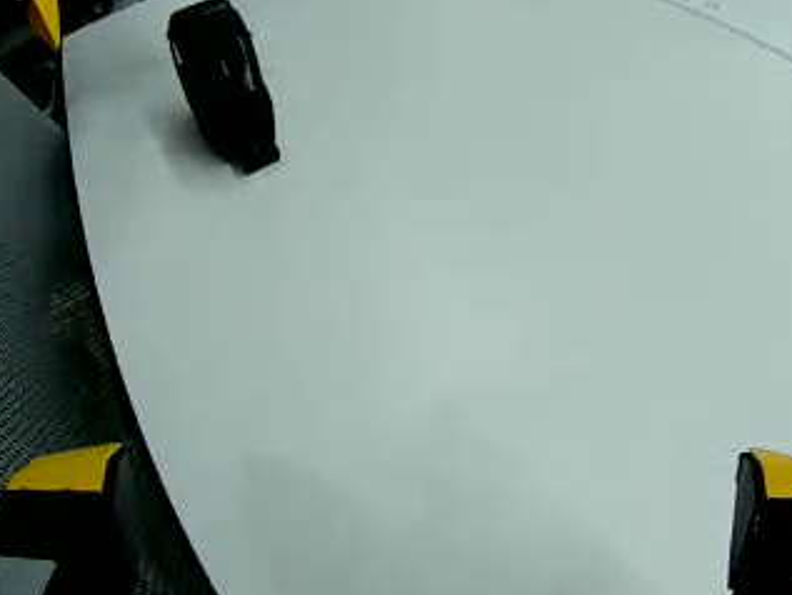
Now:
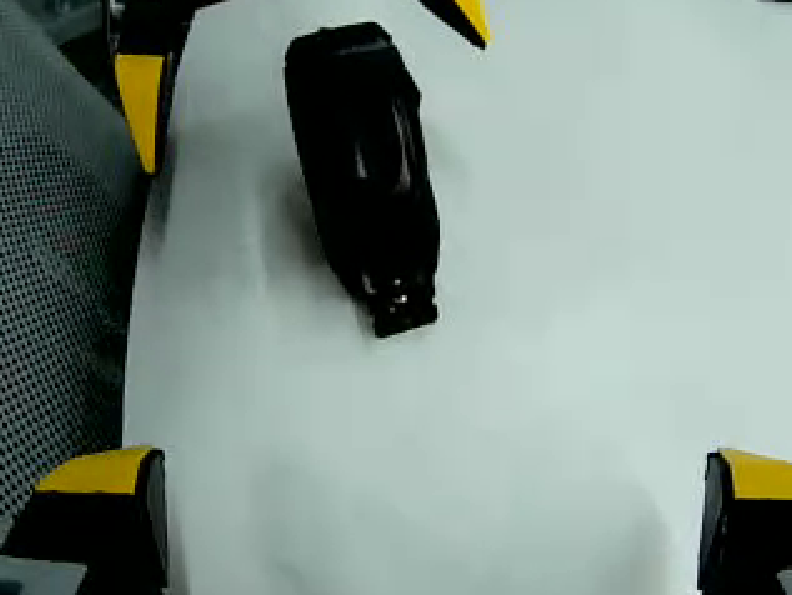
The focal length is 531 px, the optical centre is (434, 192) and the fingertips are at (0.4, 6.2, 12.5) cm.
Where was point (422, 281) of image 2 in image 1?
[270, 138]
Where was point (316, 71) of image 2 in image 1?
[190, 24]
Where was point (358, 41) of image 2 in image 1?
[211, 6]
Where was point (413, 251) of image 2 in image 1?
[260, 124]
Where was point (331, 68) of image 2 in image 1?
[208, 15]
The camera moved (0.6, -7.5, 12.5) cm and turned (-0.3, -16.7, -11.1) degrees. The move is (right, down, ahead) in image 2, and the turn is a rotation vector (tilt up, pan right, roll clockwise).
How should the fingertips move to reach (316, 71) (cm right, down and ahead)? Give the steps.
Match in image 1: (190, 24)
Lens distortion: too large to triangulate
Estimated depth ≈ 18.0 cm
Right of the camera ≈ -4.2 cm
Down from the camera ≈ -4.3 cm
From the fingertips = (right, down, depth) - fingertips = (-4.2, -4.3, 18.0) - (0.4, 6.2, 12.5) = (-4.6, -10.5, 5.5) cm
Would closing now pinch that exact spot? no
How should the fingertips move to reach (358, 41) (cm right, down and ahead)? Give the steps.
Match in image 1: (211, 6)
Lens distortion: too large to triangulate
Estimated depth ≈ 18.4 cm
Right of the camera ≈ -2.7 cm
Down from the camera ≈ -5.4 cm
From the fingertips = (right, down, depth) - fingertips = (-2.7, -5.4, 18.4) - (0.4, 6.2, 12.5) = (-3.1, -11.6, 5.9) cm
Would closing now pinch that exact spot? no
